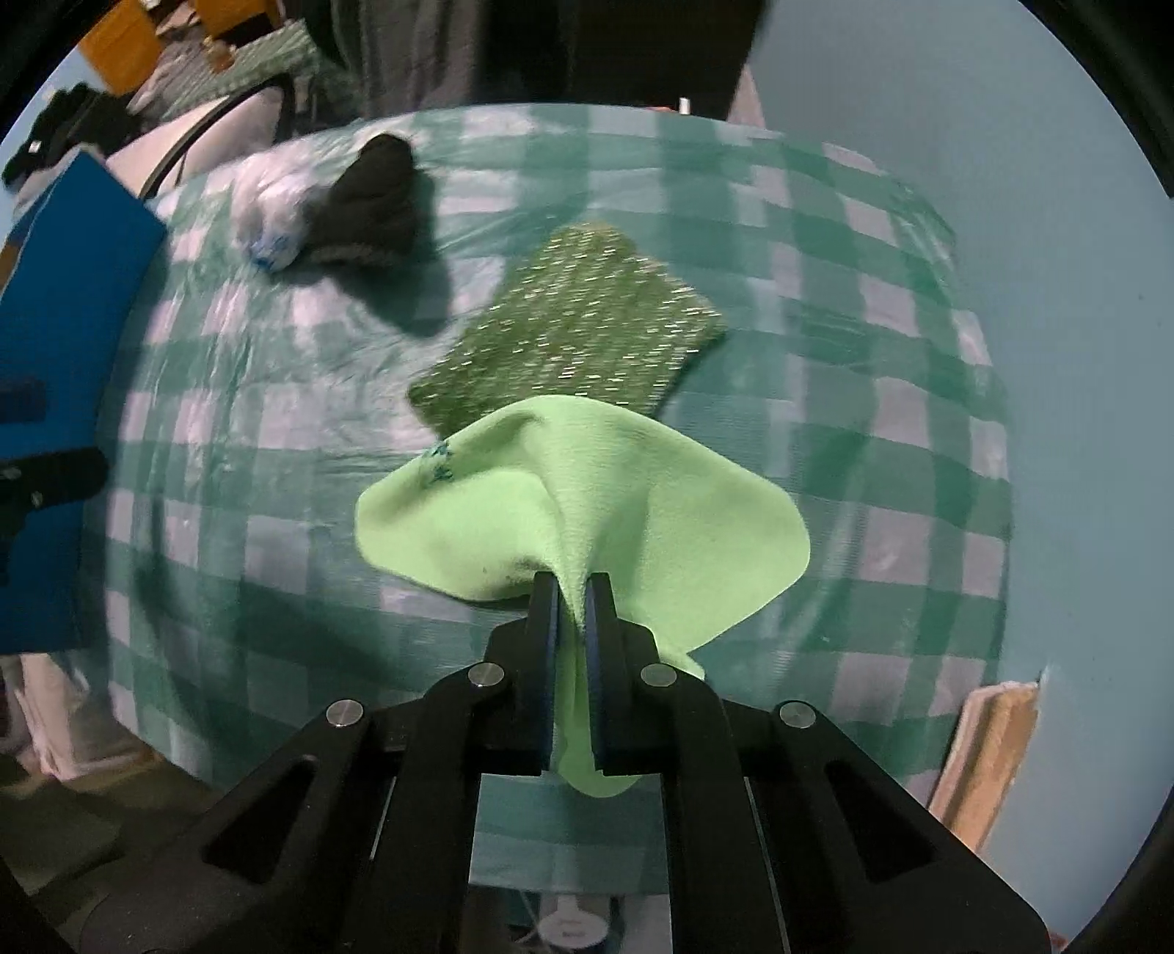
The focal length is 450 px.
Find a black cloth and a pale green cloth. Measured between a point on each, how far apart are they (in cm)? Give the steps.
Black cloth: pixel (368, 220), depth ≈ 13.8 cm
Pale green cloth: pixel (577, 488), depth ≈ 11.9 cm
Gap in the image plane ≈ 12.5 cm
Depth gap = 13.8 − 11.9 = 1.9 cm
Distance = √(gap in the image plane² + depth gap²) = √(12.5² + 1.9²) = 12.6 cm
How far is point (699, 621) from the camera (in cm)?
13.3
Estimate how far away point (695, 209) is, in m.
0.179
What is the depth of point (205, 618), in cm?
15.3
